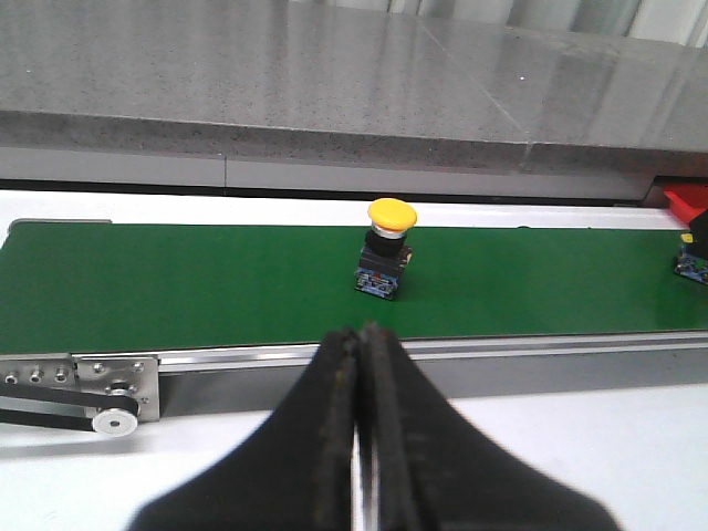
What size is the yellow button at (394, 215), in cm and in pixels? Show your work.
Physical size ≈ 3.5 cm
Edges: (370, 207), (415, 222)
Apparent size = √((415 − 370)² + (222 − 207)²) = 47 px
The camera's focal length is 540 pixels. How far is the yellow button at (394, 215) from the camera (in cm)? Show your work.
Depth = focal length × physical size / apparent size = 540 × 3.5 / 47 = 40.2 cm
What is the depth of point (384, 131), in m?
0.651
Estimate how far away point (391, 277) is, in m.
0.424
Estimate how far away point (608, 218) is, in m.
0.744
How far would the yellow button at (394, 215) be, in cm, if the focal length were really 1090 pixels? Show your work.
Depth = focal length × physical size / apparent size = 1090 × 3.5 / 47 = 81.2 cm
